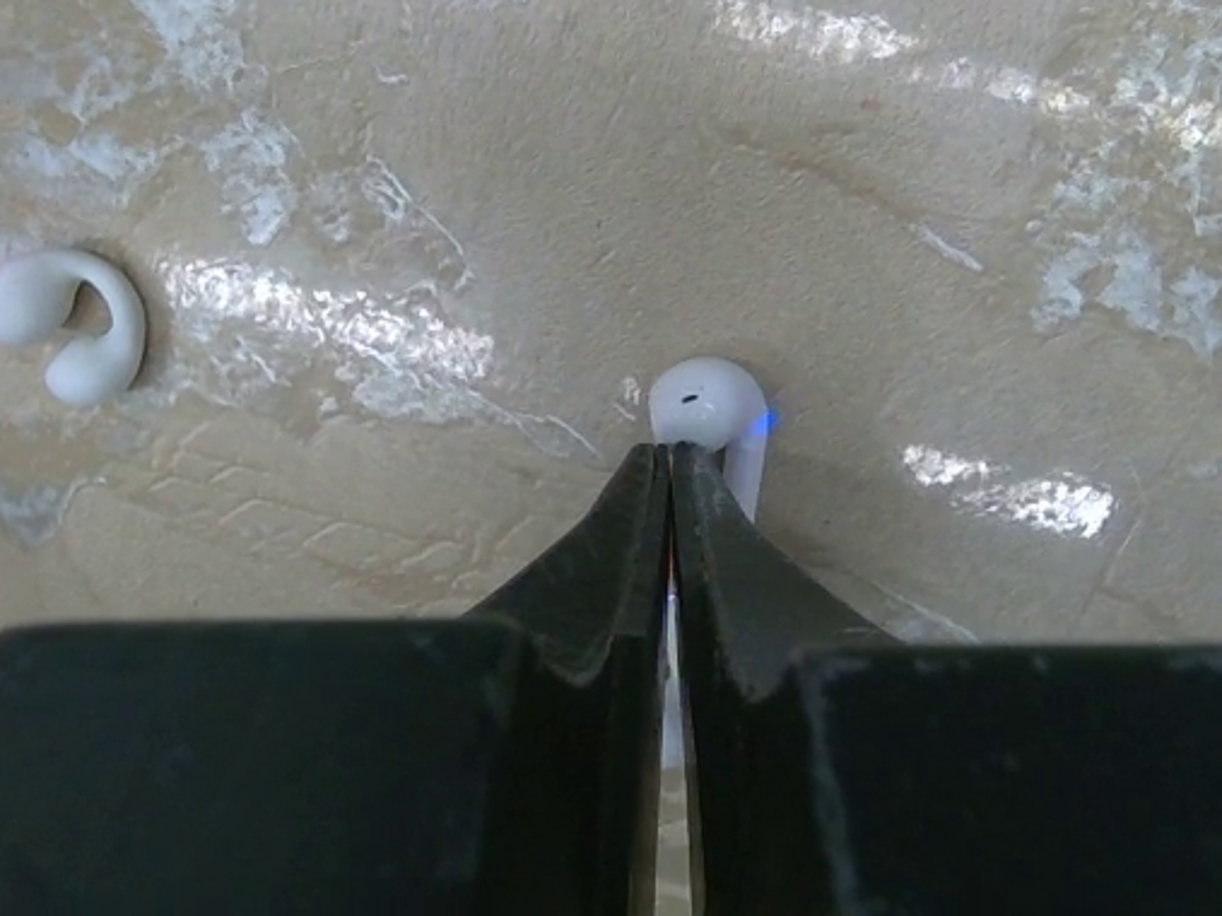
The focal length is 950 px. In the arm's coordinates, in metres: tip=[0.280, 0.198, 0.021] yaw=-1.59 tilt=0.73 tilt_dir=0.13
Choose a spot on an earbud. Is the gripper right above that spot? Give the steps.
Earbud: pixel (22, 302)
Where the gripper would land: (677, 449)
Gap right in the picture: about -0.107 m
Gap up in the picture: about 0.025 m
Picture right, in the arm's axes = (cos(yaw), sin(yaw)) = (cos(-1.59), sin(-1.59)) = (-0.019, -1.000)
Picture up, in the arm's axes = (-sin(yaw), cos(yaw)) = (1.000, -0.019)
Move = gap right * picture right + gap up * picture up = -0.107 * (-0.019, -1.000) + 0.025 * (1.000, -0.019) = (0.027, 0.107) m
Goal = tip + move = (0.280, 0.198) + (0.027, 0.107) = (0.307, 0.305) m
Distance to move = sqrt(0.027^2 + 0.107^2) = 0.110 m
Lined up (within 0.02 m)? 0.110 >= 0.02, so no
